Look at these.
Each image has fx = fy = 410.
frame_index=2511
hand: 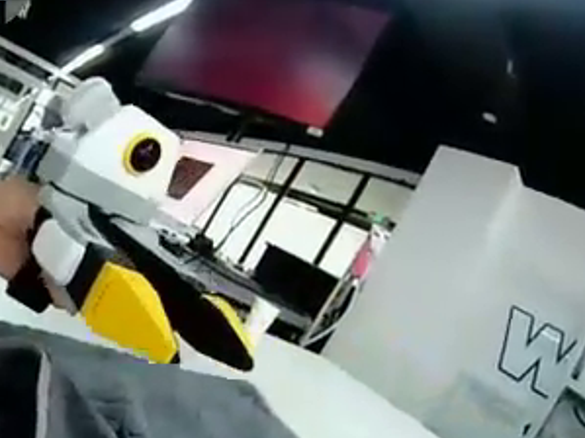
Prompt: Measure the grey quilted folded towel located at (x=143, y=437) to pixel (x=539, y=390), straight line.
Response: 9.1 ft

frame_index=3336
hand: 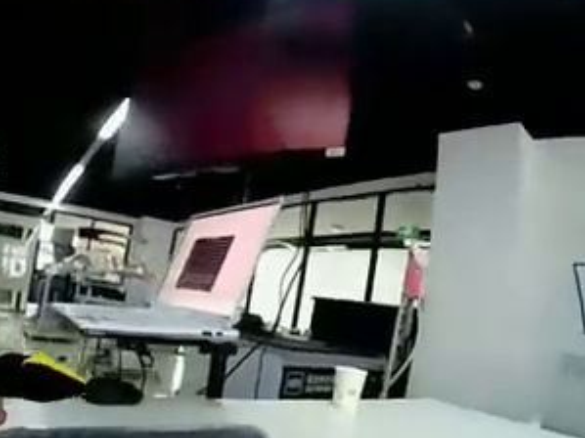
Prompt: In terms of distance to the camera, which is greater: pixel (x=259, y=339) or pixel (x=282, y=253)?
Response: pixel (x=282, y=253)

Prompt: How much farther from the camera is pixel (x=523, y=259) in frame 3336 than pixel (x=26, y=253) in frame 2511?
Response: 7.2 ft

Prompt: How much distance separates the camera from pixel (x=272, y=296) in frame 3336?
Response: 17.0 ft

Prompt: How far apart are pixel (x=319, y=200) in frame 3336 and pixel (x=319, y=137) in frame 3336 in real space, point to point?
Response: 14.5 ft

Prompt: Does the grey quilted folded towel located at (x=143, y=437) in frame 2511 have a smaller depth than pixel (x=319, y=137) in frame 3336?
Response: yes

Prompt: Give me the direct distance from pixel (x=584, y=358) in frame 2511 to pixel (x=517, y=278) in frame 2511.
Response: 3.0 ft

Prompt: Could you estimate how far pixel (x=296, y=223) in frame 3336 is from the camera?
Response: 17.4 ft

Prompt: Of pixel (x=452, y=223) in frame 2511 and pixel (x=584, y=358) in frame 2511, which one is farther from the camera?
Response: pixel (x=452, y=223) in frame 2511

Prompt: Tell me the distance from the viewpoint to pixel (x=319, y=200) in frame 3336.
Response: 16.6 ft

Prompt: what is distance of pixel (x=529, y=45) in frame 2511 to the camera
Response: 6.7 ft

